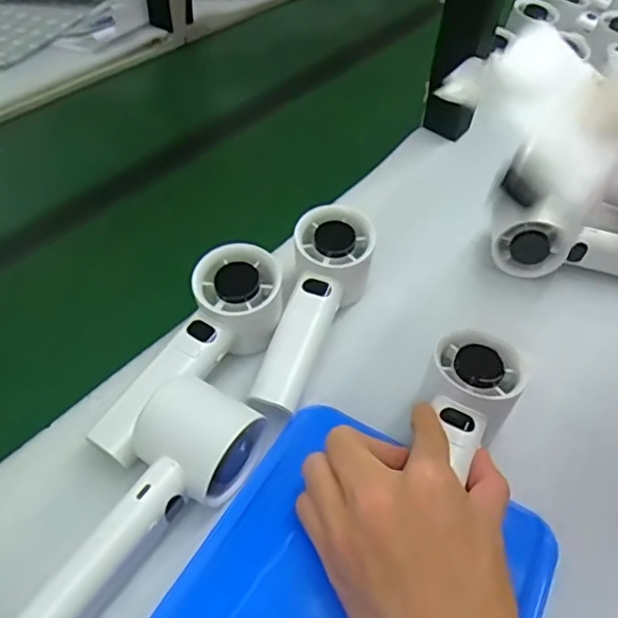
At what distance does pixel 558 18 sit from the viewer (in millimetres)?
761

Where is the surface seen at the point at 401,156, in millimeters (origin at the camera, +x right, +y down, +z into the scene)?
(88, -144, 570)

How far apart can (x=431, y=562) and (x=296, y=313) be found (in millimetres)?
201

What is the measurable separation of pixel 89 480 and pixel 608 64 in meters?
0.724

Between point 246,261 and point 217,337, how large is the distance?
59 millimetres

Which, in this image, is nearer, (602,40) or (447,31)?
(447,31)

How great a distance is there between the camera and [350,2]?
1.003 m

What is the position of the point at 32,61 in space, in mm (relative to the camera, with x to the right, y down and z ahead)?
(-317, -283, 689)

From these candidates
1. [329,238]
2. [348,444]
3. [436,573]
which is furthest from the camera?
[329,238]

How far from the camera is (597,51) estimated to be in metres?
0.723

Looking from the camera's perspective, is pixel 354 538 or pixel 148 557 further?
pixel 148 557

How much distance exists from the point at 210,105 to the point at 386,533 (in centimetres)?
72.9

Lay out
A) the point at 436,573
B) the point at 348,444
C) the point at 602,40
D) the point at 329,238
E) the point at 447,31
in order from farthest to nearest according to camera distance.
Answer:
the point at 602,40 → the point at 447,31 → the point at 329,238 → the point at 348,444 → the point at 436,573

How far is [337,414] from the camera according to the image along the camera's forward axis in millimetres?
398

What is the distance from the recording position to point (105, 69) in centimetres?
73.6

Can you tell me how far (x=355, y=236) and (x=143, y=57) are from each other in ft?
1.589

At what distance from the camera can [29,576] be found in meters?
0.309

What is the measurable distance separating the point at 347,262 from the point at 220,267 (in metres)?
0.089

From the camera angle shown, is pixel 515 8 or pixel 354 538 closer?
pixel 354 538

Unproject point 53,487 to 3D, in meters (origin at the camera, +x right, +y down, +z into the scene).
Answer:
(-0.148, 0.103, 0.348)

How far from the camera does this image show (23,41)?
717mm

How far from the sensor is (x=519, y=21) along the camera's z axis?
0.741 meters

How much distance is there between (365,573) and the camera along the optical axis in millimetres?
264
